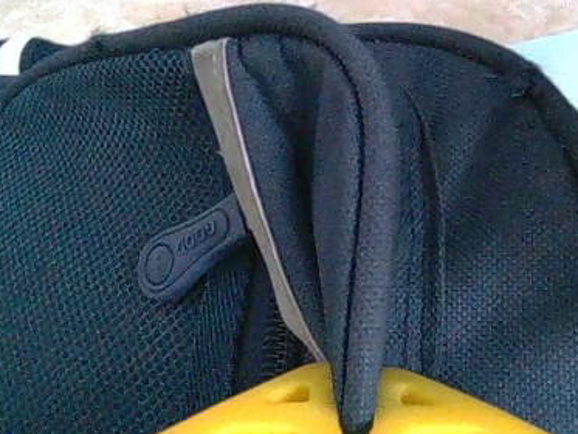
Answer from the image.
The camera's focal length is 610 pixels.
Which one is closer up, the spot at pixel (543, 27) or the spot at pixel (106, 262)?

The spot at pixel (106, 262)

I need to know which is nearer the camera, the spot at pixel (422, 285) or the spot at pixel (124, 19).

The spot at pixel (422, 285)

Estimate how far from the lens the spot at pixel (499, 117) is.

Approximately 12.2cm

Work out how far the spot at pixel (558, 261) is from the camera's viewpoint.

Approximately 10.7cm

